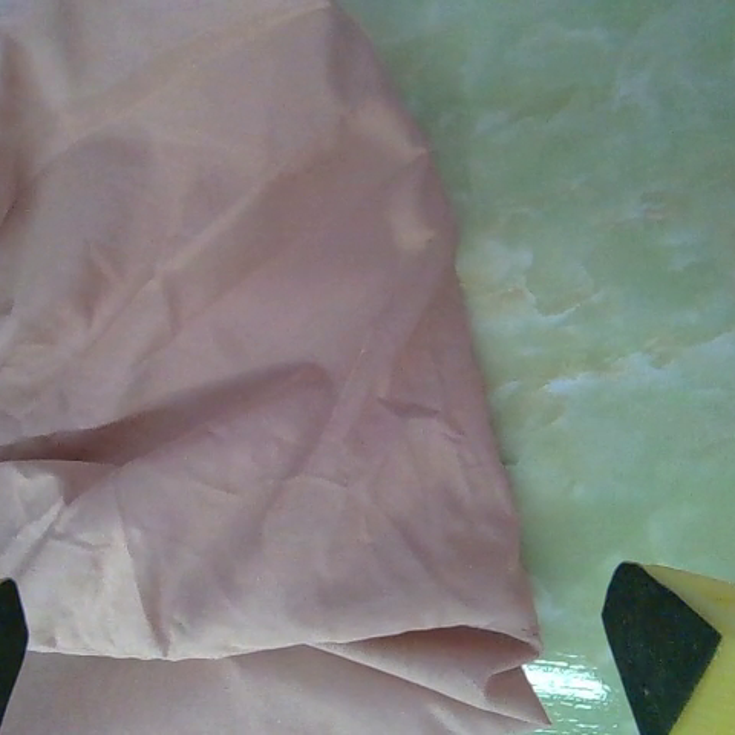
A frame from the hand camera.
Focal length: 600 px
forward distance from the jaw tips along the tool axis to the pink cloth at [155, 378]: 5.2 in.
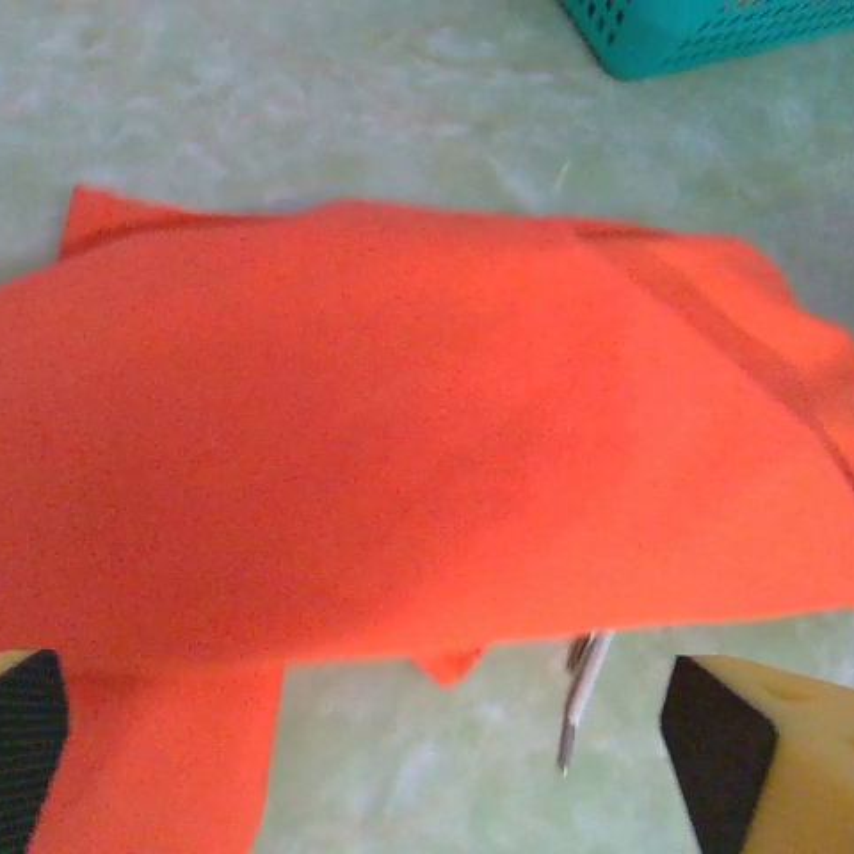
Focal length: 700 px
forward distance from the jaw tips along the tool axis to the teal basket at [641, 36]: 13.4 in.
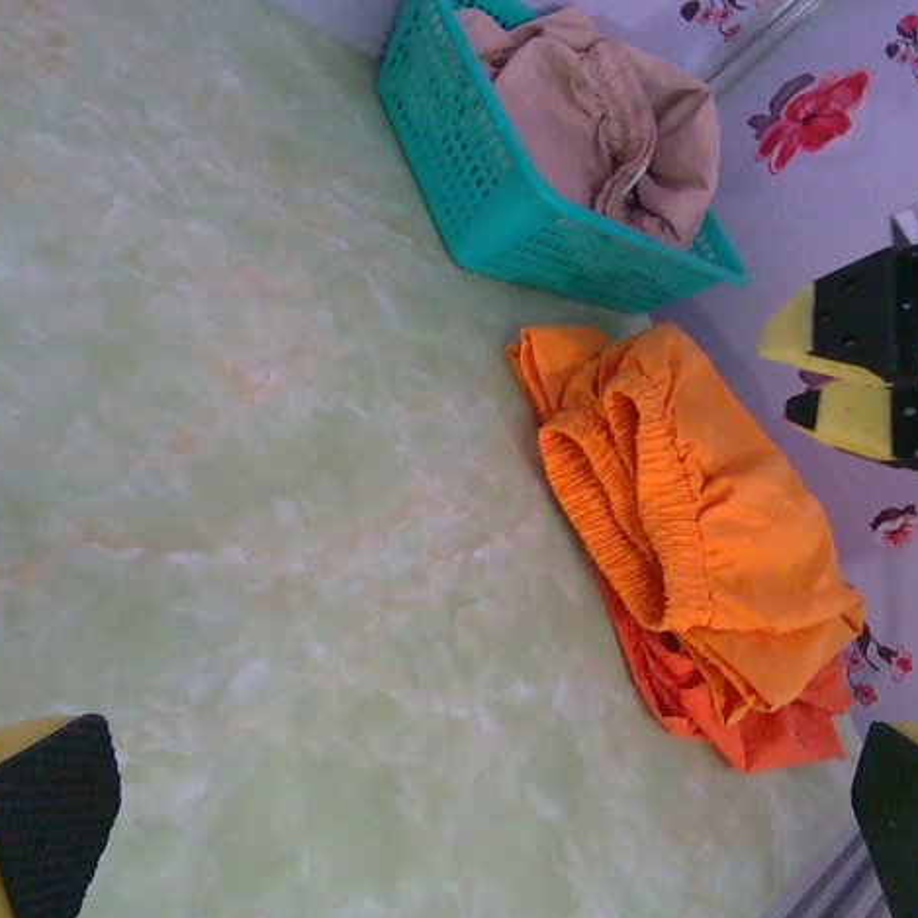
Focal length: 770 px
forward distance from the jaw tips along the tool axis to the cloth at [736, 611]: 12.3 in.
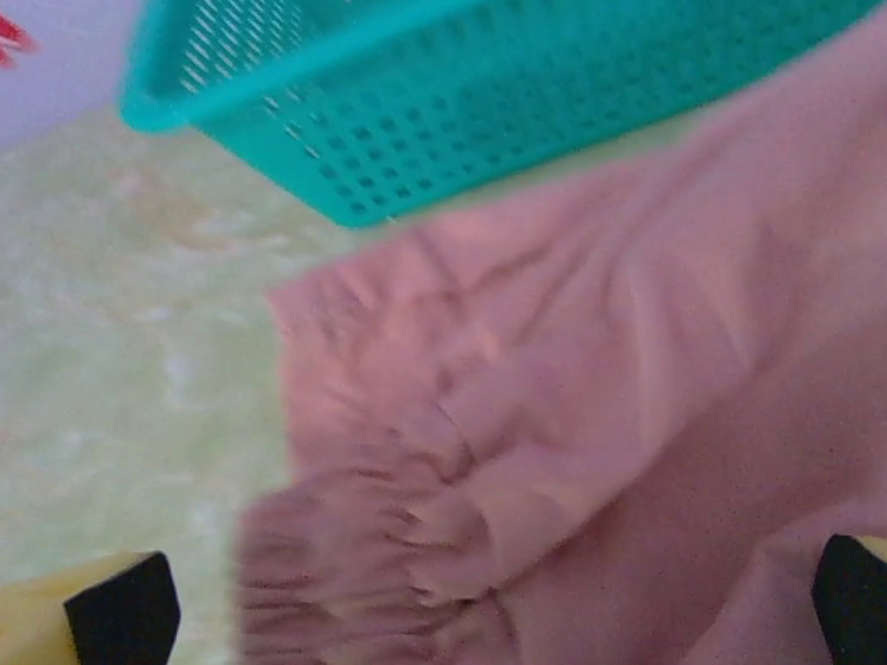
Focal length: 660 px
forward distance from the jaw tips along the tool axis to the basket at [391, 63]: 6.5 in.
